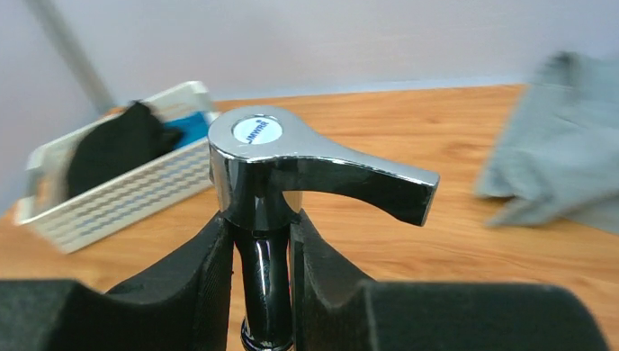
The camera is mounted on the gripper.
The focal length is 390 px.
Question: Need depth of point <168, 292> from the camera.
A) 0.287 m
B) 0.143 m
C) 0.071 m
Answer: C) 0.071 m

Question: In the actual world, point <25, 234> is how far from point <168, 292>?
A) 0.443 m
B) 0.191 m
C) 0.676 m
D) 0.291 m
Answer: C) 0.676 m

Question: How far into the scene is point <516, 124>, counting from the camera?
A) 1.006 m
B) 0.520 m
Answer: B) 0.520 m

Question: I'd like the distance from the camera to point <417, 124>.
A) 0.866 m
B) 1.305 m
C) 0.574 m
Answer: C) 0.574 m

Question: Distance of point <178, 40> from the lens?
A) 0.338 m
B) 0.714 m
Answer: B) 0.714 m

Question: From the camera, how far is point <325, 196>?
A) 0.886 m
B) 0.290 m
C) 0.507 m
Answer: C) 0.507 m

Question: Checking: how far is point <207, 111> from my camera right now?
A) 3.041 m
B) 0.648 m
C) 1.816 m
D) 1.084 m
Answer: B) 0.648 m

